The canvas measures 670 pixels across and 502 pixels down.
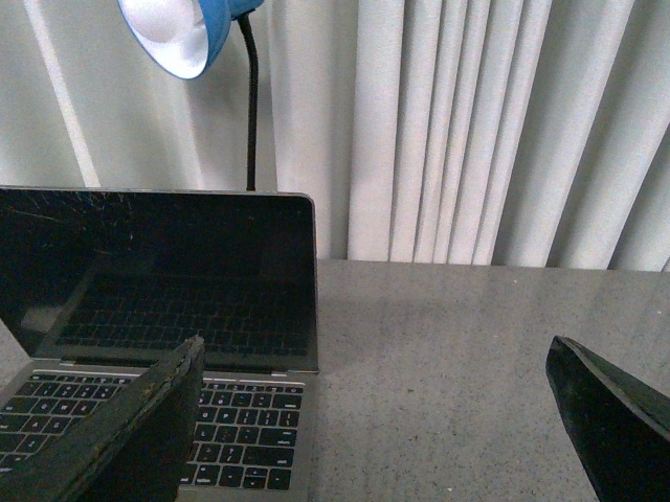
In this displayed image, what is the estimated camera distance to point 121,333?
40.0 centimetres

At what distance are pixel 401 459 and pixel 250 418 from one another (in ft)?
0.45

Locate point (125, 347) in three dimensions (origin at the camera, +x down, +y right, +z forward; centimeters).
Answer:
(9.2, -21.1, 41.5)

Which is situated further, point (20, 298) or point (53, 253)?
point (20, 298)

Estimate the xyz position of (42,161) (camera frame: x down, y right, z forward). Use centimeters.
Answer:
(-13.9, -43.1, 60.5)

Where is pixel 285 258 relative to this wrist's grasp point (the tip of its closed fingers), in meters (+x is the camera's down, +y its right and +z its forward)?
(-0.020, -0.048, 0.229)

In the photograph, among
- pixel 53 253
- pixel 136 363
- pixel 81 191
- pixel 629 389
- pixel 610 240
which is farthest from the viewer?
pixel 610 240

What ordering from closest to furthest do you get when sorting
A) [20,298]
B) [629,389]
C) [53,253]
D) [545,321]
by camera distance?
[629,389] < [53,253] < [20,298] < [545,321]

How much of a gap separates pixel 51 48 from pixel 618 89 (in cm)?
68.4

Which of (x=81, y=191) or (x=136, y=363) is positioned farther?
(x=136, y=363)

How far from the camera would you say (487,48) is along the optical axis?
1.519 ft

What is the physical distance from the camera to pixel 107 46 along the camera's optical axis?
510mm

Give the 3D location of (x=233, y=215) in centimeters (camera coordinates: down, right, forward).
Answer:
(-2.9, -7.4, 30.2)

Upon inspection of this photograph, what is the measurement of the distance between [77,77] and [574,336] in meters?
0.68

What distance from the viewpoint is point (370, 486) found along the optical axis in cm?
33.3

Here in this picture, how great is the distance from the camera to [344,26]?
49.1cm

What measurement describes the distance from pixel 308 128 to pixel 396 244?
210mm

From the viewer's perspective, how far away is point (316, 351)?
1.333 feet

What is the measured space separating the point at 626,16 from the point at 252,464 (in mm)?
571

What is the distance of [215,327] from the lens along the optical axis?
38.7 centimetres

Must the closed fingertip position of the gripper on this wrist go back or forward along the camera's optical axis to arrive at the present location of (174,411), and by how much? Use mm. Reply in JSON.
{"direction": "back", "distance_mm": 18}

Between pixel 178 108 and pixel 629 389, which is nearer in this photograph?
pixel 629 389

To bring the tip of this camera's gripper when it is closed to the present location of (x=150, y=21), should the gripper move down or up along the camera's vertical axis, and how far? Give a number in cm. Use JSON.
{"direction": "up", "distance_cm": 21.9}

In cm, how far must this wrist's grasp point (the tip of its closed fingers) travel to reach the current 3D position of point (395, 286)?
48.3

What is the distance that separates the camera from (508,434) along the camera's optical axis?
0.38m

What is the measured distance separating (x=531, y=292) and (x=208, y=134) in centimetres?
48.0

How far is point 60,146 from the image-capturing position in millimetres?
611
